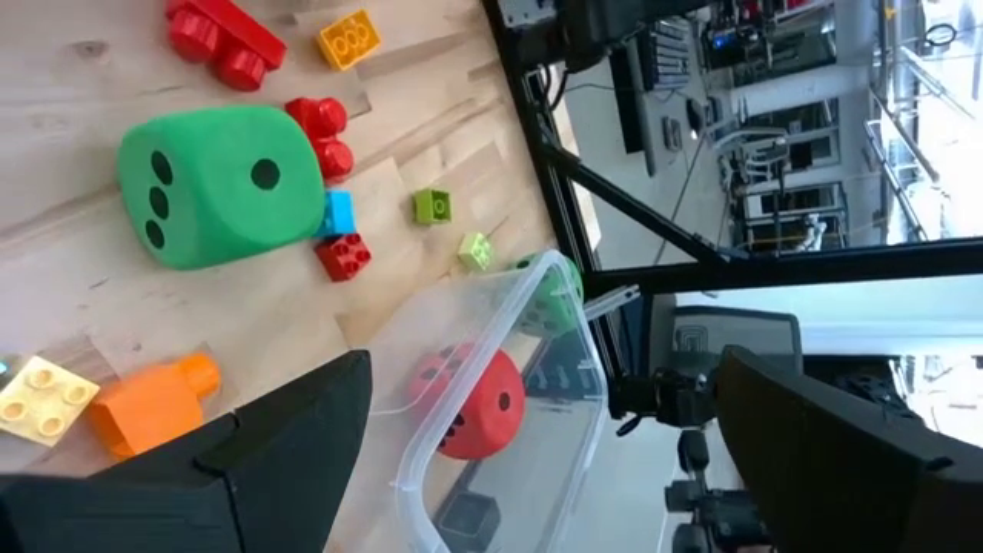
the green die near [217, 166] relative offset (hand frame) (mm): left 150 / up 25 / forward 155
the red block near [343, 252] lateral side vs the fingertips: left
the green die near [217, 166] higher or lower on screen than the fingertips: higher
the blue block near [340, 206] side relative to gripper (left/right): left
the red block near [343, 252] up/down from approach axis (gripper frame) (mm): down 55
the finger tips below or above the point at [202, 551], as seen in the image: above
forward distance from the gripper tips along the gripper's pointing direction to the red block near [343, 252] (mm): 271
